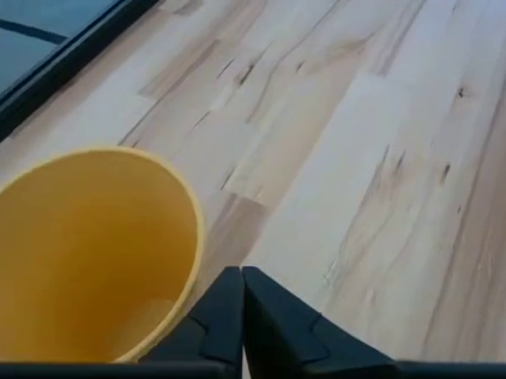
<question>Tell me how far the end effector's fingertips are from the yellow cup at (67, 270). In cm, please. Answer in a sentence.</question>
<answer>It measures 7.0 centimetres.</answer>
